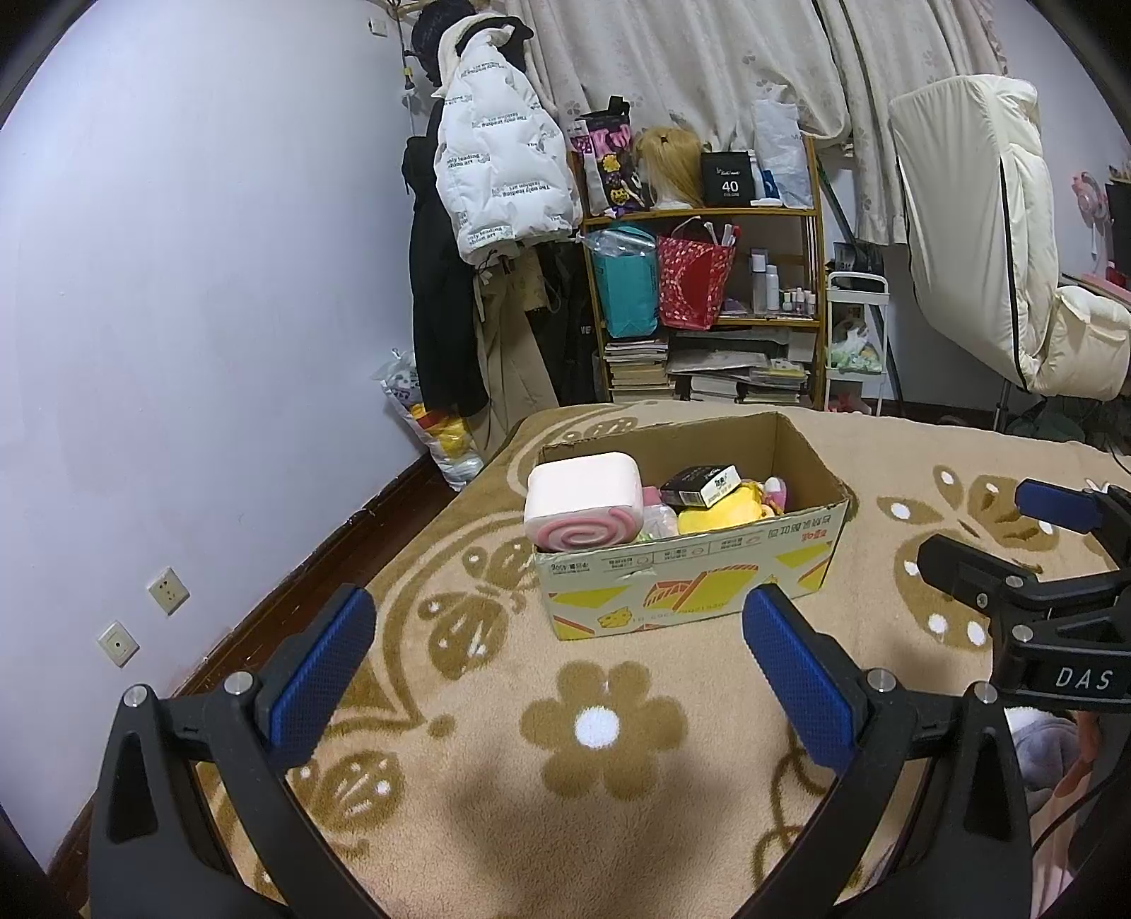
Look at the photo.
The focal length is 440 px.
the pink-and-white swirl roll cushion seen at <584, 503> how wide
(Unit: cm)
approx. 7.7 cm
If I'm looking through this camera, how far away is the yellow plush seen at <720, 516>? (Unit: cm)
approx. 34.0 cm
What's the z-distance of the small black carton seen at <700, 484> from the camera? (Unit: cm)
approx. 35.9 cm
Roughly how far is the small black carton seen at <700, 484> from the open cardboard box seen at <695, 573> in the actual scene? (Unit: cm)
approx. 8.6 cm
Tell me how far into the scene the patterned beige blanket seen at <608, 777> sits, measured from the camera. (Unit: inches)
approx. 9.3 in
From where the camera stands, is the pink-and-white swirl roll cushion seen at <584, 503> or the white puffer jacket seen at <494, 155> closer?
the pink-and-white swirl roll cushion
